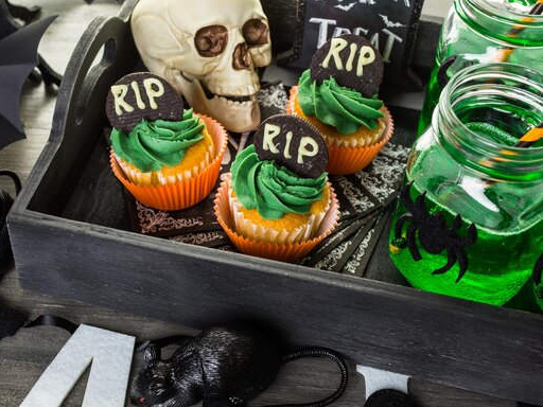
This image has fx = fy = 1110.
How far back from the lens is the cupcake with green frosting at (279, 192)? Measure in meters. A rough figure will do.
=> 0.64 m
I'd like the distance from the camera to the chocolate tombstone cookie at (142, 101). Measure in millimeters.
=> 663 mm
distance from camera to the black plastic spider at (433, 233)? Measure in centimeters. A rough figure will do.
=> 59 cm
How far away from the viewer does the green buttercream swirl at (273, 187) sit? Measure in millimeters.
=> 639 mm
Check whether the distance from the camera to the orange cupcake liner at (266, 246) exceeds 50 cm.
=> yes
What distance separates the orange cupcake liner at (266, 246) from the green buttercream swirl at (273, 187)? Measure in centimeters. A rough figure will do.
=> 4 cm
